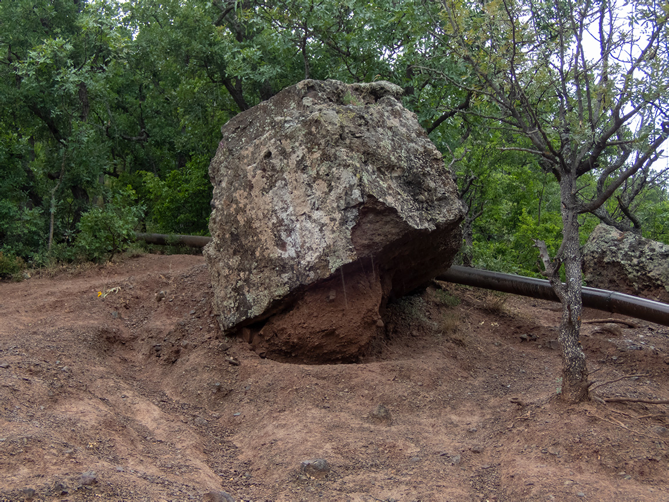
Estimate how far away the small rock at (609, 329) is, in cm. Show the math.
Endpoints: (599, 327), (622, 334)
Actual span ≈ 26.3 cm
Apparent span = sqrt((622 - 599)^2 + (334 - 327)^2) = 24 px
Focal length ≈ 510 px
Depth = focal length * actual span / apparent span = 510 * 26.3 / 24 = 558.9 cm
